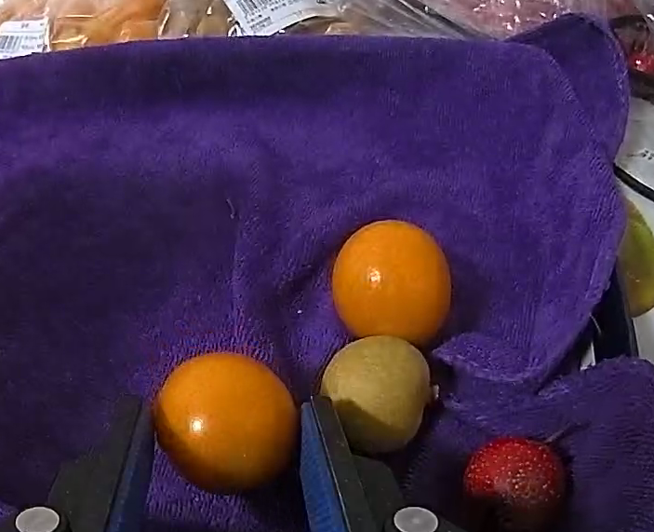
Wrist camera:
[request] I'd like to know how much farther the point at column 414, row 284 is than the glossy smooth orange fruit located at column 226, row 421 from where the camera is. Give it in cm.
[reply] 3.6 centimetres
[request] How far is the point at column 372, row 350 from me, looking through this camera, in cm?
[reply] 13.4 centimetres
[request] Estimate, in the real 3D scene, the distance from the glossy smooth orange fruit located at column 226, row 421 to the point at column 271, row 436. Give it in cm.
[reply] 1.0 centimetres
